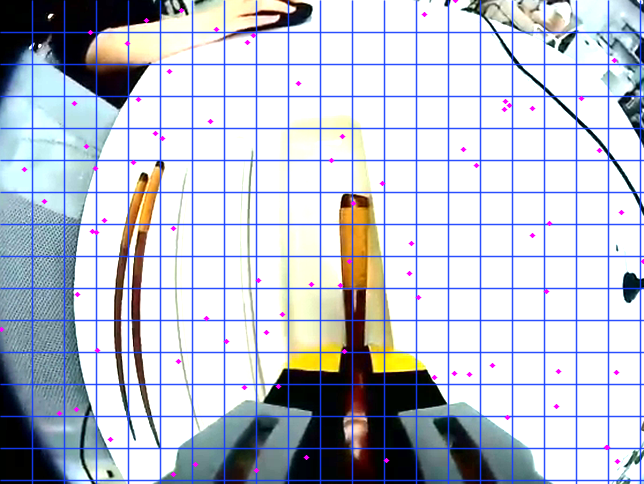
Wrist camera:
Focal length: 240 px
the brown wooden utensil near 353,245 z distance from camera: 5.2 in
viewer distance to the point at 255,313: 5.2 in
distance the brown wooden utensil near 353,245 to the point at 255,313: 2.7 in
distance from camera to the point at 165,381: 4.9 in
